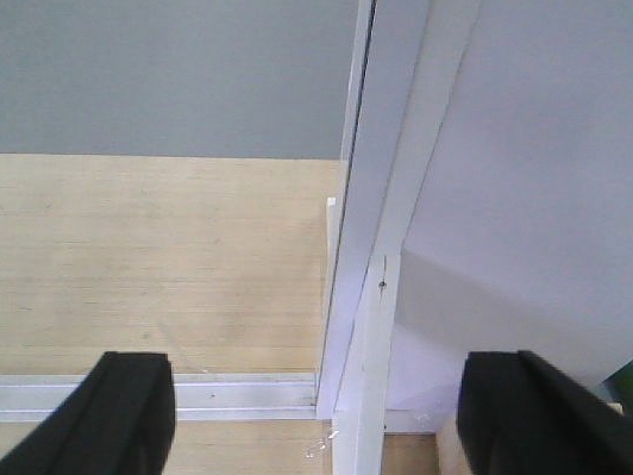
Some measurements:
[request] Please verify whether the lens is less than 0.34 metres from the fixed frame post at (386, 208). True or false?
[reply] false
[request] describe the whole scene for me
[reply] a grey panel fills the upper left, with a light wood-look surface below it and a pale strip running across near the bottom. whitish uprights stand right of the middle, next to a big smooth pale panel on the right. two dark, blurry gripper fingers poke in from the bottom corners.
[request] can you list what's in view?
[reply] a grey panel, pale upright posts, a large whitish panel, a light wood-look surface, a pale horizontal strip and two dark gripper fingers.
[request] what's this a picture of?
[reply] it's a close view of pale upright posts and panels over a light wood-look surface, with two dark gripper fingers at the bottom.
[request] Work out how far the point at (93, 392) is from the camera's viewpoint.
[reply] about 0.105 metres
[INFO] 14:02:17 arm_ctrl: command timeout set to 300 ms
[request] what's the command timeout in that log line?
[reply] 300 ms
